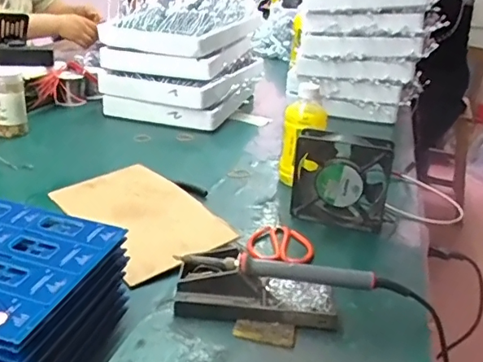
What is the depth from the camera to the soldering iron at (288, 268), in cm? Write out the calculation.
Edges: (176, 257), (374, 288)
Actual size across the line of sight: about 20.2 cm
Apparent size = sqrt((374 - 176)^2 + (288 - 257)^2) = 200 px
Focal length: about 510 px
Depth = focal length * actual size / apparent size = 510 * 20.2 / 200 = 51.5 cm
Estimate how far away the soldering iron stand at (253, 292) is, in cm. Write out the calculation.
Edges: (178, 280), (333, 294)
Actual size across the line of sight: about 15.7 cm
Apparent size = sqrt((333 - 178)^2 + (294 - 280)^2) = 156 px
Depth = focal length * actual size / apparent size = 510 * 15.7 / 156 = 51.3 cm
